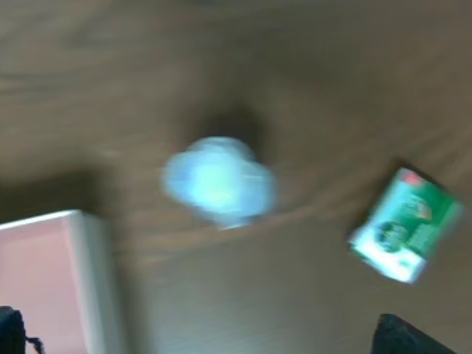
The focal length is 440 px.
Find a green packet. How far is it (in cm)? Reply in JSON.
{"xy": [415, 214], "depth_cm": 37.8}
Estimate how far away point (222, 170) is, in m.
0.256
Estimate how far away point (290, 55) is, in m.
0.439
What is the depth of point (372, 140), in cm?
42.0
